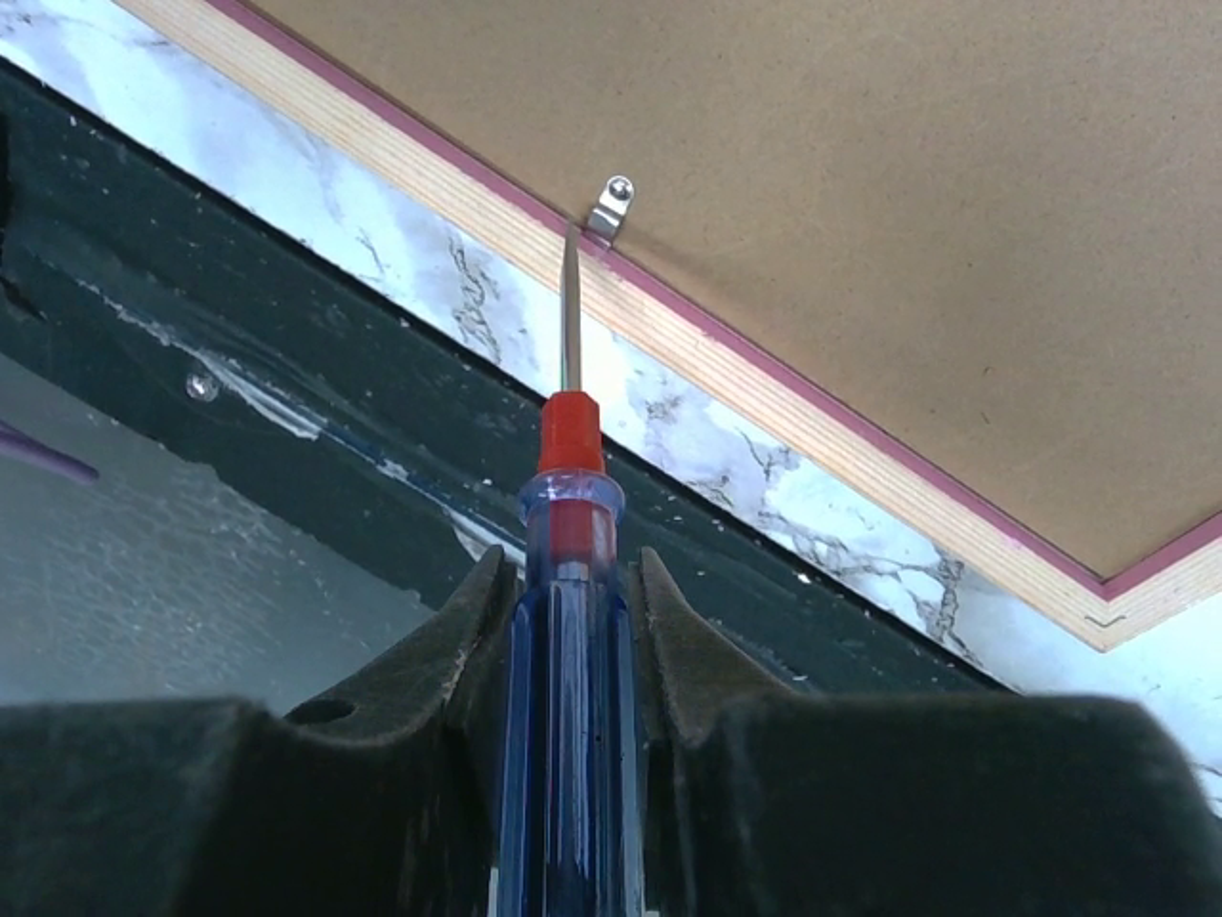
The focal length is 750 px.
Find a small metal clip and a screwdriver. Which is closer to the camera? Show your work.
Small metal clip: pixel (613, 205), depth ≈ 19.3 cm
Screwdriver: pixel (569, 860), depth ≈ 9.6 cm
Depths: 9.6 < 19.3
Closer to the camera: screwdriver
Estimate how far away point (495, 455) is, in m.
0.272
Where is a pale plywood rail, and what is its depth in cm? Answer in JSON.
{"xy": [388, 144], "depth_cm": 19.3}
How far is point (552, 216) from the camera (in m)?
0.199
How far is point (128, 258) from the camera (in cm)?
26.7
